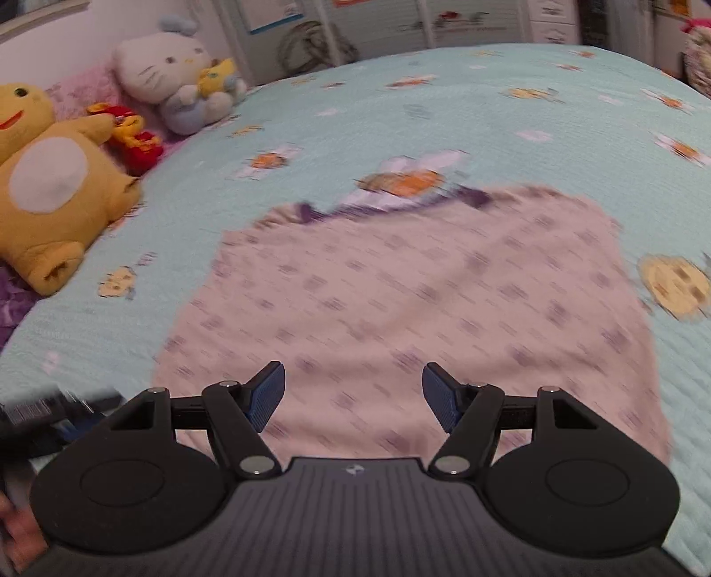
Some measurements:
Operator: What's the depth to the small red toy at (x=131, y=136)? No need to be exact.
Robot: 84 cm.
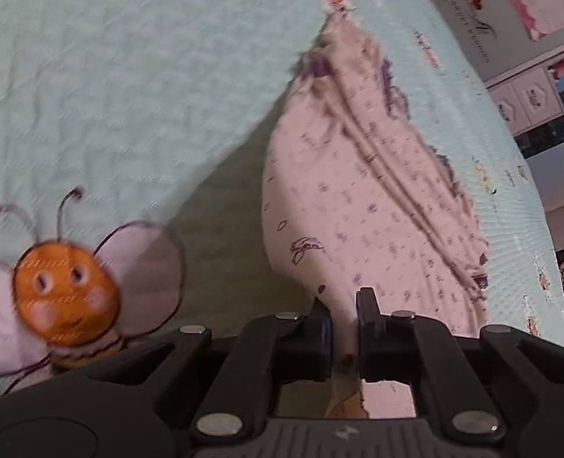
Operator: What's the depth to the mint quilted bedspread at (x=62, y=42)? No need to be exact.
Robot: 22 cm.
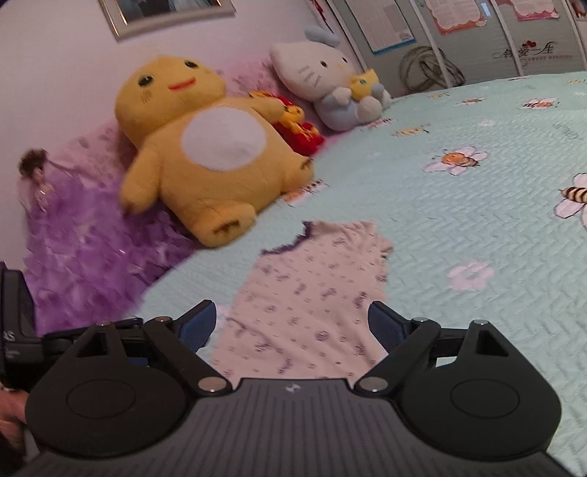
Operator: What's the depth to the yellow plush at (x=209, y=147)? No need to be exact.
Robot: 62 cm.
